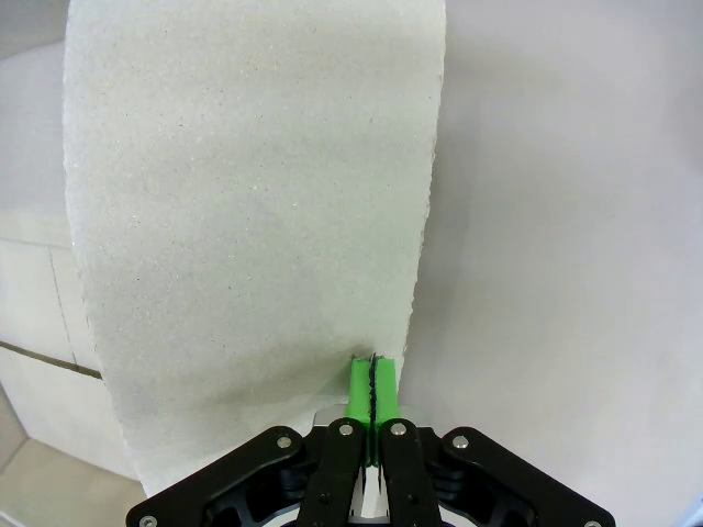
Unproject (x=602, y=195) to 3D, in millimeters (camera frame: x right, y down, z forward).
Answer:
(124, -38, 168)

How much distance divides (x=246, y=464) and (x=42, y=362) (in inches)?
10.20

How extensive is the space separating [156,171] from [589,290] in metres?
0.204

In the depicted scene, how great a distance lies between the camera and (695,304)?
0.184 meters

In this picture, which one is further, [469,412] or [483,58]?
[469,412]

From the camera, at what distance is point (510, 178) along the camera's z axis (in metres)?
0.169

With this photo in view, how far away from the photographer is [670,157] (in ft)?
0.510

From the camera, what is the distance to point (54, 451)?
0.279 m

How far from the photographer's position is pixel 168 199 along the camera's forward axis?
9.3 centimetres

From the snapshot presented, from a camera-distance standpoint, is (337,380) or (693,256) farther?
(693,256)

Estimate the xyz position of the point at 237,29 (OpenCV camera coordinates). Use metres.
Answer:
(-0.029, -0.062, 0.084)

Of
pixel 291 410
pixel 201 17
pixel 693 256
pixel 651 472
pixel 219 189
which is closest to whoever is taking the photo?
pixel 201 17

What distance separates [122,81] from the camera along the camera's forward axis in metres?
0.074

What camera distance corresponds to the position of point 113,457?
0.267m

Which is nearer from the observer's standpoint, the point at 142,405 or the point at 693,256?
the point at 142,405

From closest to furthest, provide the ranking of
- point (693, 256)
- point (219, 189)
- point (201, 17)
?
point (201, 17) → point (219, 189) → point (693, 256)

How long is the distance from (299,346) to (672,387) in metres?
0.262

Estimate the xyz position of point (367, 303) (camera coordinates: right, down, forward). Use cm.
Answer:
(0.5, 1.1, 14.4)

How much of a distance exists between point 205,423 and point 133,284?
5.9cm

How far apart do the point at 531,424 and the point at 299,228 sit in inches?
7.81

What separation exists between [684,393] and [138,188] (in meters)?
0.341

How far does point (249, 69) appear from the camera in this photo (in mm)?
91

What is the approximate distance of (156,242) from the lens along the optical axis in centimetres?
9.5
